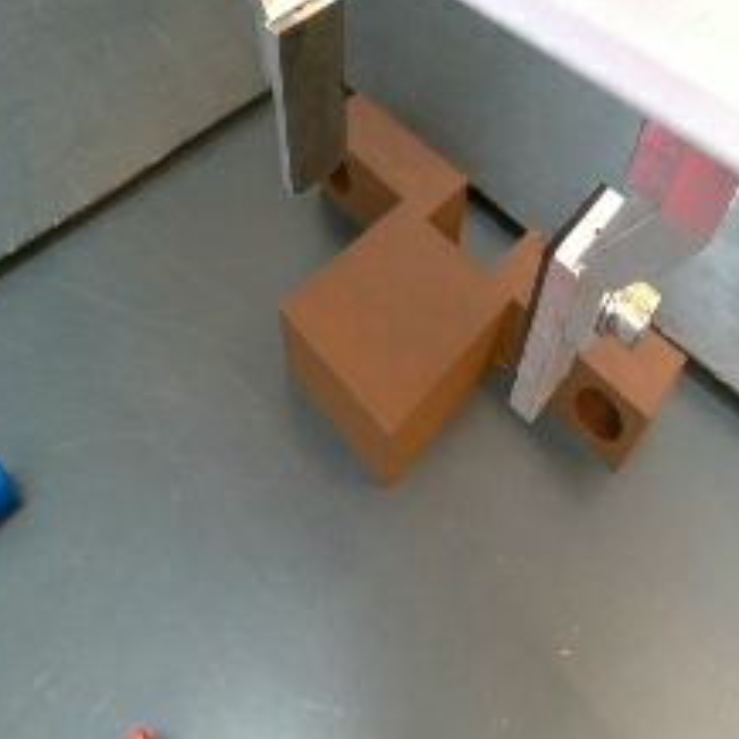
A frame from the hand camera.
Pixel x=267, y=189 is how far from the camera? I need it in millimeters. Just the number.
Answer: 283
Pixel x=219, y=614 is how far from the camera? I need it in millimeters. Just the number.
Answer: 181
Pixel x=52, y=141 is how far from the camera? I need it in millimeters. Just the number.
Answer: 254
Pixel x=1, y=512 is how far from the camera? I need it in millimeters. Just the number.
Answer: 196
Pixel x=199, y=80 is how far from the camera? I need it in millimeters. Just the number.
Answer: 291
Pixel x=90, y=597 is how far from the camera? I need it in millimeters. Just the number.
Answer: 182
